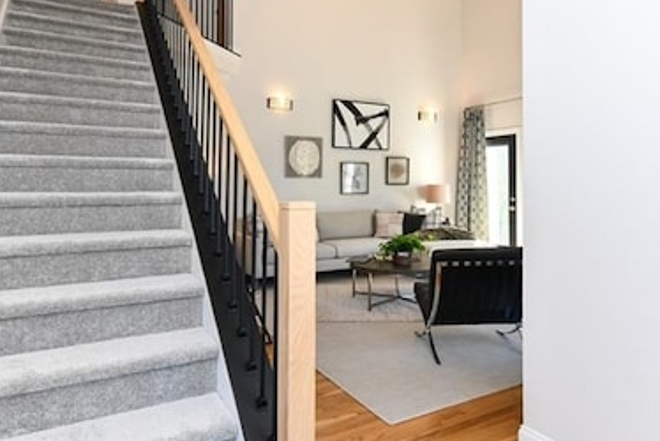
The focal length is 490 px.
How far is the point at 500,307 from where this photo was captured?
3.58 metres

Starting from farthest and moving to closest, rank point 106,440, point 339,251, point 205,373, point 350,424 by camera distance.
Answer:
point 339,251 → point 350,424 → point 205,373 → point 106,440

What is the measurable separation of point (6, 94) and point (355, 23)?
5018mm

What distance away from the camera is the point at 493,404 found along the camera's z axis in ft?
9.58

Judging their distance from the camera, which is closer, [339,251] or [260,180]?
[260,180]

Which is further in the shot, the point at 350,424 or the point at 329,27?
the point at 329,27

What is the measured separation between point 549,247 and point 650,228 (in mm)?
459

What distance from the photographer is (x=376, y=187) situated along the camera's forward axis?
714 cm

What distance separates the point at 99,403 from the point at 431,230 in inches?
206

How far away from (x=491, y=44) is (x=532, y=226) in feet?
18.5

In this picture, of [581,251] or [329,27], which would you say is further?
[329,27]

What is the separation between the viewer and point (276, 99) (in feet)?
20.4

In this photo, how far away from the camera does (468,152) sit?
24.3ft

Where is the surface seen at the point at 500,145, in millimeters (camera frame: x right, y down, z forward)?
(2534, -1131, 7189)

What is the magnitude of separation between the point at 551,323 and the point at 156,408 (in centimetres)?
172

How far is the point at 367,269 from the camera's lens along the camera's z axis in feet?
15.3

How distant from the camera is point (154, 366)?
1.87m

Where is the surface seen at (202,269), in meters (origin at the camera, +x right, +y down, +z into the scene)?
(-0.58, 0.21, 2.27)

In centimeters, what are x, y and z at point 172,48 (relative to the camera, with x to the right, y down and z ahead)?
(-132, -145, 401)

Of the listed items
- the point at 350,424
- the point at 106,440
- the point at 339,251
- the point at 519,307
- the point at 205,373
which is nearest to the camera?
the point at 106,440

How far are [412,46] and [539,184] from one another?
5570 millimetres

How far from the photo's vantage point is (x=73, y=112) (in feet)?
9.85

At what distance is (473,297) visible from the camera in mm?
3494
